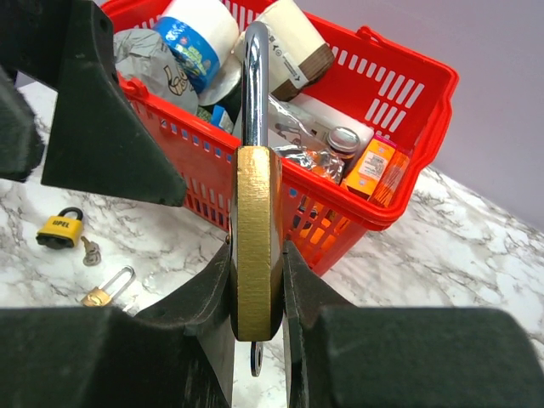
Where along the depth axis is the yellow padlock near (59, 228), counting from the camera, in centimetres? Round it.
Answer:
about 47 centimetres
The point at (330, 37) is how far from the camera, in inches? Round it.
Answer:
about 20 inches
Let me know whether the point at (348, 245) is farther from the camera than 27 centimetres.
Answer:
yes
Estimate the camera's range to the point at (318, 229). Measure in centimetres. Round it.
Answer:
about 38 centimetres
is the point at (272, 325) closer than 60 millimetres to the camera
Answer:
no
